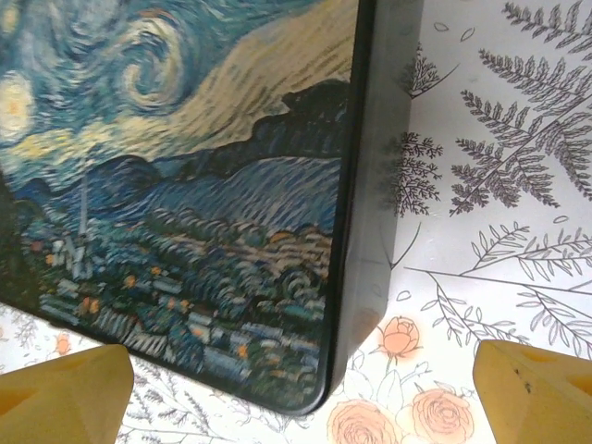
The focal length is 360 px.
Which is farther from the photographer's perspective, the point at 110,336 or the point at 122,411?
the point at 110,336

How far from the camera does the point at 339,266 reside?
95mm

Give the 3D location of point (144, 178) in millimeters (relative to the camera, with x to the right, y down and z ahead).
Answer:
(-53, -15, 123)

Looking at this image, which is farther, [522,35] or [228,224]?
[522,35]

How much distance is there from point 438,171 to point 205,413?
19.6cm

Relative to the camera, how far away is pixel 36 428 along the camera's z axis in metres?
0.06

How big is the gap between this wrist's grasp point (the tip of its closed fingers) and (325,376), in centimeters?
0.9

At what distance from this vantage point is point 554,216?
0.477 ft

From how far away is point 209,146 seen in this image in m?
0.11

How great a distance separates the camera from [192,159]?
0.373 ft

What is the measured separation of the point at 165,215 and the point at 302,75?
6.3cm

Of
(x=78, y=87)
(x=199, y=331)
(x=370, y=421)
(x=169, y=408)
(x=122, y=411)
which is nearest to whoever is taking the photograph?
(x=122, y=411)

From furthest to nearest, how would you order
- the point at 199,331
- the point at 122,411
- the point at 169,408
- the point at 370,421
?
the point at 169,408 → the point at 370,421 → the point at 199,331 → the point at 122,411

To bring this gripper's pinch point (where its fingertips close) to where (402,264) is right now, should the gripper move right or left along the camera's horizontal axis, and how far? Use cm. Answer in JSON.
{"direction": "right", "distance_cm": 4.8}

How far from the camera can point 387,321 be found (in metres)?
0.17

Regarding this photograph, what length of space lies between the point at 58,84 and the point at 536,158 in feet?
0.64

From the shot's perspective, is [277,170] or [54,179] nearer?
[277,170]

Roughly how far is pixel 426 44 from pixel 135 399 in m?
0.28

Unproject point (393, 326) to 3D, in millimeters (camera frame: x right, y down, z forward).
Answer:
(46, 50, 173)

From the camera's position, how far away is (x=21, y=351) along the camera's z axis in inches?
12.07

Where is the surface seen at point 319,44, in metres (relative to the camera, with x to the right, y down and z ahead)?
(0.006, -0.047, 0.095)

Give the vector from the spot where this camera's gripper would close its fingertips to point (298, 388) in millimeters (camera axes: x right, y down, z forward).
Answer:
(-1, 11, 7)

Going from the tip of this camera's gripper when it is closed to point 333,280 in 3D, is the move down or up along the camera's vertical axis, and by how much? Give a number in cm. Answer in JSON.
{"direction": "up", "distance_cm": 2.0}

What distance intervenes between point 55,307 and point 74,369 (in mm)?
87

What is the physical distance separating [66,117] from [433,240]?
163 mm

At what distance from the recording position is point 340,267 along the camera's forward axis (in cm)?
9.5

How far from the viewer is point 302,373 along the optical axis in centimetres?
9.9
